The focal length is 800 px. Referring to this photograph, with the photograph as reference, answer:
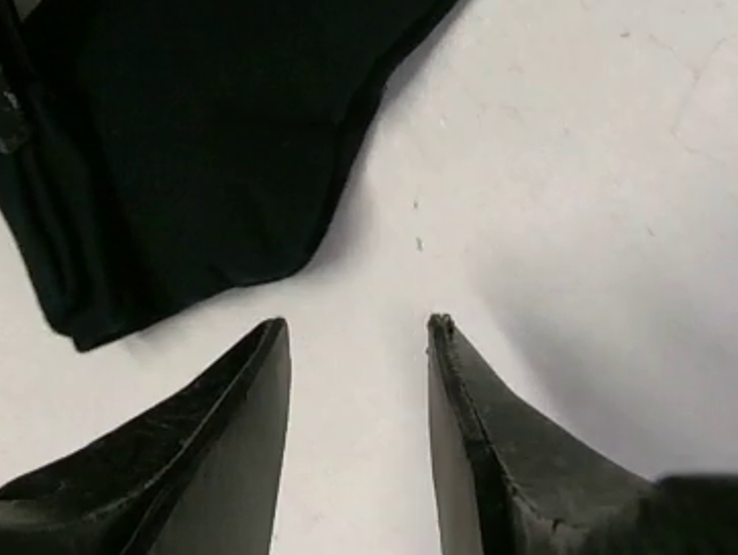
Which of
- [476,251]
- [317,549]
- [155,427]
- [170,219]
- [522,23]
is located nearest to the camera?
[155,427]

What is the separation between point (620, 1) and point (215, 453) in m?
0.13

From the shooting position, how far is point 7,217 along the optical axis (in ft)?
0.74

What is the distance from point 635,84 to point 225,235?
11.0cm

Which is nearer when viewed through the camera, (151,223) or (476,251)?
(476,251)

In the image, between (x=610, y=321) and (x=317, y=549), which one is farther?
(x=317, y=549)

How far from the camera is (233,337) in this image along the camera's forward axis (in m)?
0.23

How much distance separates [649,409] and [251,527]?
0.11 meters

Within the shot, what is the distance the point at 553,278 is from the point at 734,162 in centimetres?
4.8

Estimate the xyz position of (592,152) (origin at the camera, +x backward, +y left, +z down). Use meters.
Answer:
(-0.181, -0.051, -0.029)

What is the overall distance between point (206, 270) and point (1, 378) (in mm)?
96

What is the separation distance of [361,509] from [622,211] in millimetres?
113

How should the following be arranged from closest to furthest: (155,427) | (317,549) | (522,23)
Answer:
(155,427), (522,23), (317,549)

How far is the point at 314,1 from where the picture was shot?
187 mm

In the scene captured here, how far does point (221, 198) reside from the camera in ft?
0.70

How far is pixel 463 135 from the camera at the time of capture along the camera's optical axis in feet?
0.62

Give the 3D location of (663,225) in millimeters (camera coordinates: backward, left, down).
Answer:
(-180, -67, -12)

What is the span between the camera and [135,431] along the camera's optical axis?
3.77 inches

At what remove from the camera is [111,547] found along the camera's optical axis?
6.2 centimetres

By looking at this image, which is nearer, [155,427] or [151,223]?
[155,427]

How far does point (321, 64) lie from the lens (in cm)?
19.2

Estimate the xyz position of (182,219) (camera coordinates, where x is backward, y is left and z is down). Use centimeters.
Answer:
(-21.9, 5.1, -1.6)

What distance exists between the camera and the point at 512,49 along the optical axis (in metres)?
0.18
